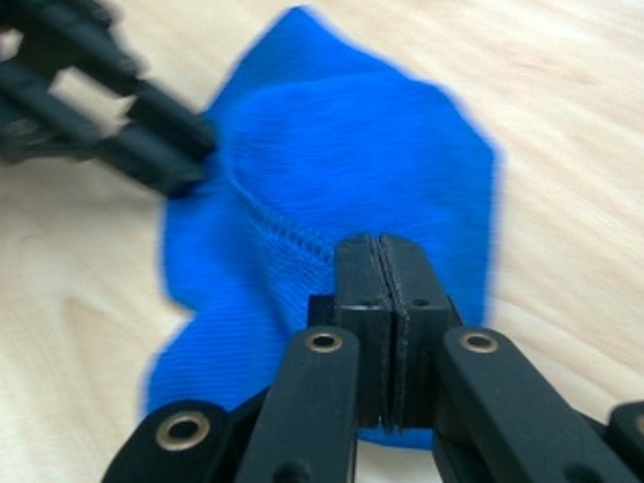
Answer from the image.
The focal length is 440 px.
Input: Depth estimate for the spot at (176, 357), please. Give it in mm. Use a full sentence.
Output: The spot at (176, 357) has a depth from the camera of 143 millimeters.
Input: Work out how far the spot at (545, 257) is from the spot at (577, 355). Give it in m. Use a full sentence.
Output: The spot at (577, 355) lies at a distance from the spot at (545, 257) of about 0.042 meters.
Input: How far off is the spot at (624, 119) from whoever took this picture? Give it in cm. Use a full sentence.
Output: The distance from the camera to the spot at (624, 119) is 23.1 centimeters.
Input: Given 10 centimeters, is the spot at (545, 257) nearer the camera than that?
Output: No
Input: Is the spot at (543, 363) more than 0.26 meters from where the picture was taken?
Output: No
